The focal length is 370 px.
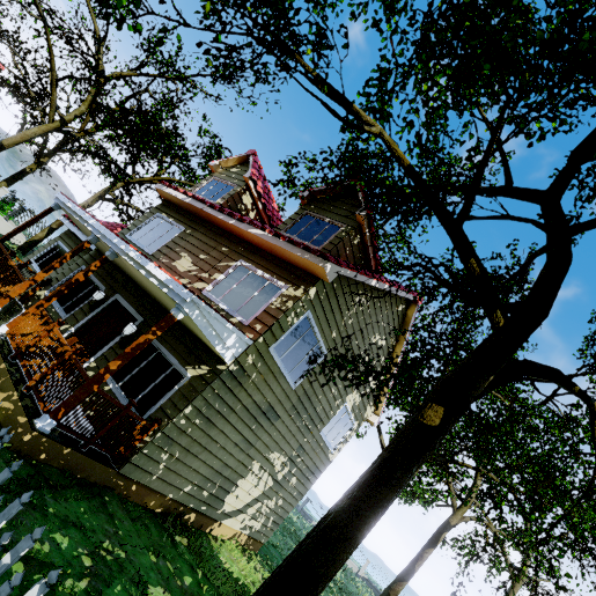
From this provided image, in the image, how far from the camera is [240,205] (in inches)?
514

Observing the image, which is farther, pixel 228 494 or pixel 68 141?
pixel 68 141

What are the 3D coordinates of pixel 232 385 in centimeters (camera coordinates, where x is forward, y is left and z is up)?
(817, 144, -195)

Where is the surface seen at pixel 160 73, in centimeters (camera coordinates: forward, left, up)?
(2754, 987, 1615)

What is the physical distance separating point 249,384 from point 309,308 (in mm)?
2294

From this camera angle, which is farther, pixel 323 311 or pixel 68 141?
pixel 68 141

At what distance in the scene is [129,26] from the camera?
4375 millimetres

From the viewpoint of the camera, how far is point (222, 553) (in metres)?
9.47

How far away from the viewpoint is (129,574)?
17.2 feet

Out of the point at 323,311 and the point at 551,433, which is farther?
the point at 551,433

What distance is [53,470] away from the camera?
5969 millimetres

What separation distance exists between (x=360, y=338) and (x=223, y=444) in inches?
198

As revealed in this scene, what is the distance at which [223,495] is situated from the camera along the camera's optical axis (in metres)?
9.68

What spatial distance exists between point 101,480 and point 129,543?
1.35 m

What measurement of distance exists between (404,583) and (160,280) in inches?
1206

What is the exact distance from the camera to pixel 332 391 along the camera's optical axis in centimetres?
1153

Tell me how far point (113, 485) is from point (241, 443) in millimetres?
3054

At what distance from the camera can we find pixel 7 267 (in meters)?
9.76

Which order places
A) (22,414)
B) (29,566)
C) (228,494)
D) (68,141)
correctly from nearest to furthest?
(29,566) → (22,414) → (228,494) → (68,141)

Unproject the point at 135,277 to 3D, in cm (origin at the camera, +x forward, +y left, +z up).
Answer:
(937, 401, 51)

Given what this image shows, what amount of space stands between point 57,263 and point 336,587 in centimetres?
2273

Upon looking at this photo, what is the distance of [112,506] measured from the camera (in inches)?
258

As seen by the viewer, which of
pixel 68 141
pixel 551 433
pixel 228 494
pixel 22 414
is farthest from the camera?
pixel 68 141
